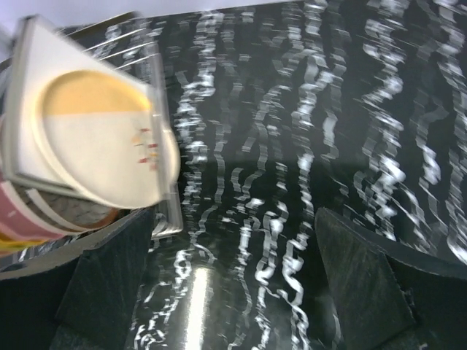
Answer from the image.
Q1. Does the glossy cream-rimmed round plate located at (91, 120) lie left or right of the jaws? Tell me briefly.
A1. It's left for the glossy cream-rimmed round plate located at (91, 120).

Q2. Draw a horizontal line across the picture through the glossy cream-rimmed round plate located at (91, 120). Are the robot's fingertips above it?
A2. No.

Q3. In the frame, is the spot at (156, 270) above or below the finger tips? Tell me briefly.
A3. The spot at (156, 270) appears below the finger tips in the frame.

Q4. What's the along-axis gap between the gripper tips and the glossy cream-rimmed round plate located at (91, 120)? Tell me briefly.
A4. Something like 22.2 centimeters.

